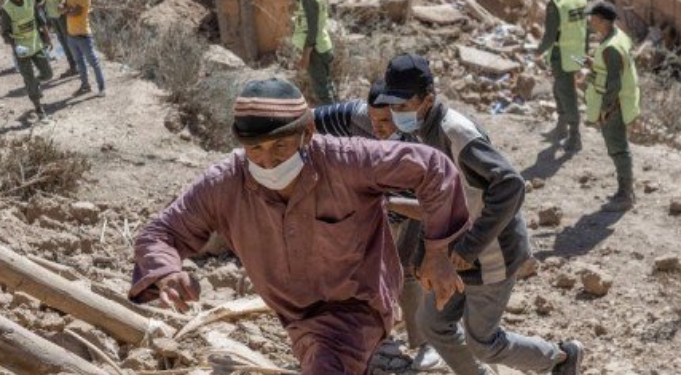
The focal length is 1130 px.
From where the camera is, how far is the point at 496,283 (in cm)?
459

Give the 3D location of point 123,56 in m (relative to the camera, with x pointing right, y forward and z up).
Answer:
(-2.23, 11.83, 1.34)

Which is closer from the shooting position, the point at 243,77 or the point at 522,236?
the point at 522,236

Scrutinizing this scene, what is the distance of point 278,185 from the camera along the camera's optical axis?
3.10 metres

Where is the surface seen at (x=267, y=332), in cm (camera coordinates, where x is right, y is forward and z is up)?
(-35, 543, -69)

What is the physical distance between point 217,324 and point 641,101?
22.5 feet

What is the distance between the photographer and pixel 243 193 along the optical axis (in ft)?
10.5

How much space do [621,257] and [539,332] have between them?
1388 mm

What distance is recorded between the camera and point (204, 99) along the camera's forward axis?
9.66 metres

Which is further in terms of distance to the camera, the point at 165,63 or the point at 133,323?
the point at 165,63

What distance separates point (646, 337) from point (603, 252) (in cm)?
128

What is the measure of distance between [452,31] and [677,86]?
297cm

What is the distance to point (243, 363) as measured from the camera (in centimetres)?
456

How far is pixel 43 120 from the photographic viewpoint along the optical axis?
9.41 m

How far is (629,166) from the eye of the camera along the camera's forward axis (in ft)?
27.3

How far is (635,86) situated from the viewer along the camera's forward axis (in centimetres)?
805

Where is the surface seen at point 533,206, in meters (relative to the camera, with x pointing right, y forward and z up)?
(1.47, 8.60, -0.15)

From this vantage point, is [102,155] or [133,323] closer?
[133,323]

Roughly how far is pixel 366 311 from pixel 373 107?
1.37m

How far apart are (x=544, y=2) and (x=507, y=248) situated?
36.2ft

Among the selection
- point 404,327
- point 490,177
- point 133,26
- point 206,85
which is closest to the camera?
point 490,177

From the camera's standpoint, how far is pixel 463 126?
4.29m

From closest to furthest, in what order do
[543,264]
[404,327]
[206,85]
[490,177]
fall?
[490,177] < [404,327] < [543,264] < [206,85]
